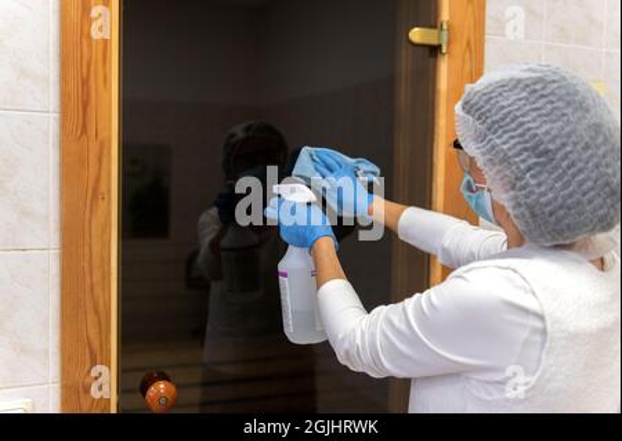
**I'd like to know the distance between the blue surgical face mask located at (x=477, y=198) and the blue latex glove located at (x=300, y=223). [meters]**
0.282 meters

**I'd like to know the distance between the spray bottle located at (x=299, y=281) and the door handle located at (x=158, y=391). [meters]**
0.323 meters

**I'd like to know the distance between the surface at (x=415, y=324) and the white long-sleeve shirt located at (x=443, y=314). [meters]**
0.042 meters

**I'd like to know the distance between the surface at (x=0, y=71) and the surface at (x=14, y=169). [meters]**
0.159 meters

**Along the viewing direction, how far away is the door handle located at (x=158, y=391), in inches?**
65.4 inches

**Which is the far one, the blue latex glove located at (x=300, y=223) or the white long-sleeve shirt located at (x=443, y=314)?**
the blue latex glove

